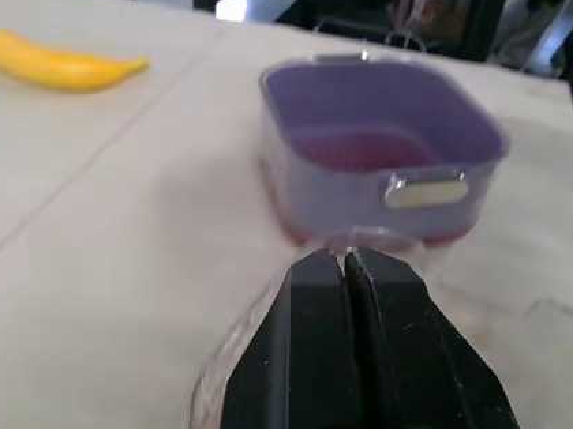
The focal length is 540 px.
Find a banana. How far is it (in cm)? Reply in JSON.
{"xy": [59, 68], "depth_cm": 47.4}
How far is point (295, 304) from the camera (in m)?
0.072
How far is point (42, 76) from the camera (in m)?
0.474
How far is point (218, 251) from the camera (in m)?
0.346
